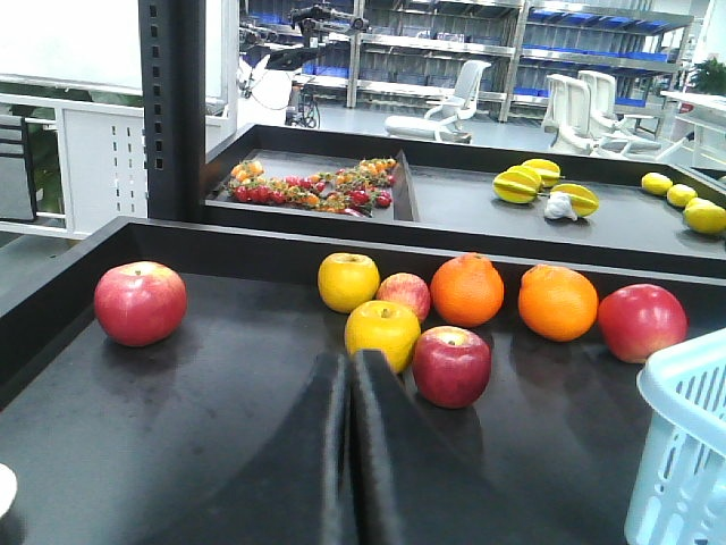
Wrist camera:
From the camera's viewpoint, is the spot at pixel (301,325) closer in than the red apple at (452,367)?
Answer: No.
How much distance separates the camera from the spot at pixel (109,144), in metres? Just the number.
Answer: 1.487
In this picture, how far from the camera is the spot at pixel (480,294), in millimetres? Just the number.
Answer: 705
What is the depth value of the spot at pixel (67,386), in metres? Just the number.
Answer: 0.554
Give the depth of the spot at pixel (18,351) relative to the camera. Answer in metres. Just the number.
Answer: 0.565
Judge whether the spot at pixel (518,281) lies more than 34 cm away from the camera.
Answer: Yes.
